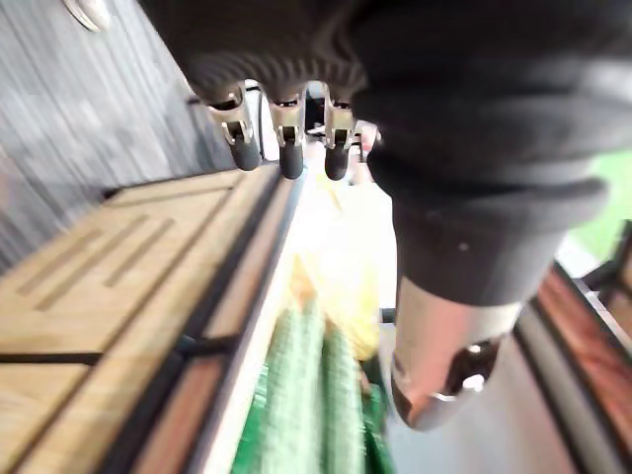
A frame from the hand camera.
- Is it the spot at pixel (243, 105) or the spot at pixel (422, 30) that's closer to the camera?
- The nearer one is the spot at pixel (422, 30).
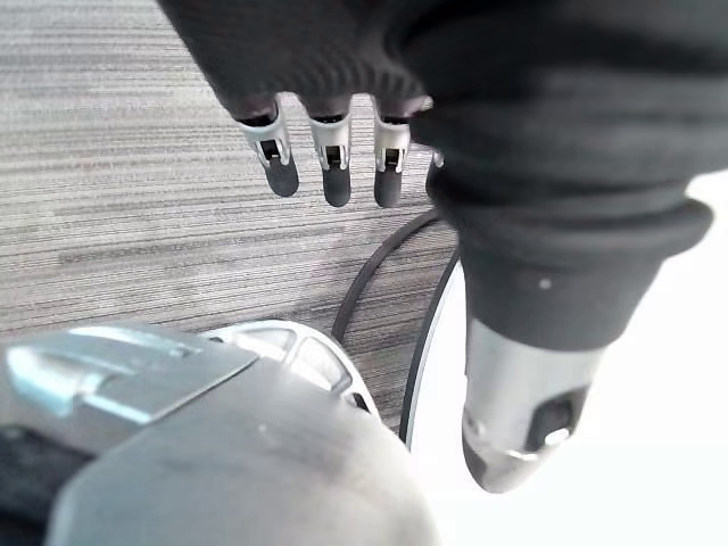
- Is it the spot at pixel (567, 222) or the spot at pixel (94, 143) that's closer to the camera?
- The nearer one is the spot at pixel (567, 222).
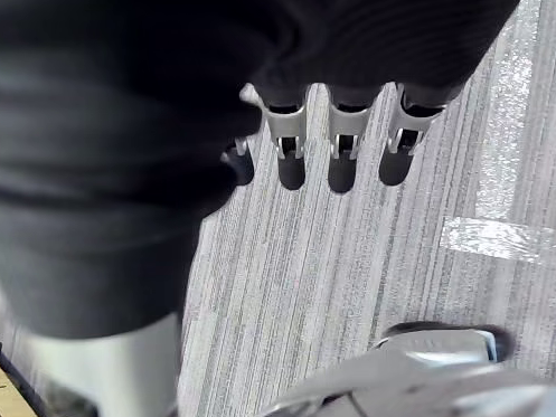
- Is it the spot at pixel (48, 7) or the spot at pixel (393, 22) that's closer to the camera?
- The nearer one is the spot at pixel (48, 7).
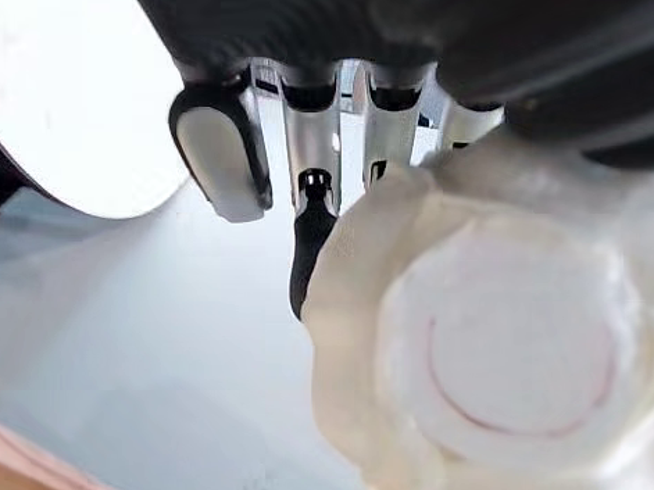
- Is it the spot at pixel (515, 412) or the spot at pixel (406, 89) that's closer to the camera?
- The nearer one is the spot at pixel (515, 412).
